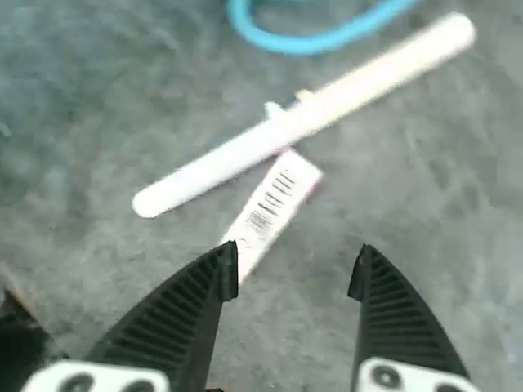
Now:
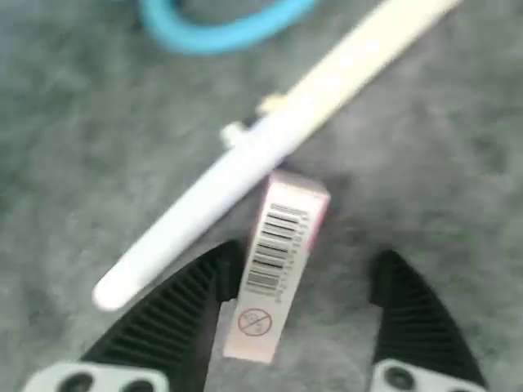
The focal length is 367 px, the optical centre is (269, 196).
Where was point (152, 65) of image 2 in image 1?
[228, 48]
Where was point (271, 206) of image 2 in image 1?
[282, 168]
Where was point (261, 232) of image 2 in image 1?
[271, 185]
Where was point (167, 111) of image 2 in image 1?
[227, 83]
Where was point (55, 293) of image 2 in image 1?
[89, 199]
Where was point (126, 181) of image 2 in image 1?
[179, 125]
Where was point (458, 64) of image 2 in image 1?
[429, 108]
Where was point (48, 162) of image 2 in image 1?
[125, 94]
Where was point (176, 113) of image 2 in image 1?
[233, 87]
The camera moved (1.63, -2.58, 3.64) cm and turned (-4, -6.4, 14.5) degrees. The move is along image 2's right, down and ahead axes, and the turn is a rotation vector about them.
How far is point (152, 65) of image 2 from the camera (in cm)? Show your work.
In image 1: (228, 48)
Lens distortion: small
With the camera's turn undone = (228, 48) rotated by (4, 6.4, -14.5) degrees = (229, 30)
Parallax in x = 229 - 152 = 77 px
Pixels from centre = 229 - 269 = -40 px
Depth = (focal length * move right - pixels from centre * move ahead) / parallax = (367 * 1.63 - (-40) * 3.64) / 77 = (598.21 - (-145.6)) / 77 = 743.81 / 77 = 9.7 cm
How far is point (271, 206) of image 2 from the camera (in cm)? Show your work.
In image 1: (282, 168)
Lens distortion: small
With the camera's turn undone = (282, 168) rotated by (4, 6.4, -14.5) degrees = (312, 134)
Parallax in y = 134 - 206 = -72 px
Pixels from centre = 134 - 196 = -62 px
Depth = (focal length * move down - pixels from centre * move ahead) / parallax = (367 * (-2.58) - (-62) * 3.64) / (-72) = (-946.86 - (-225.68)) / (-72) = -721.18 / (-72) = 10.0 cm
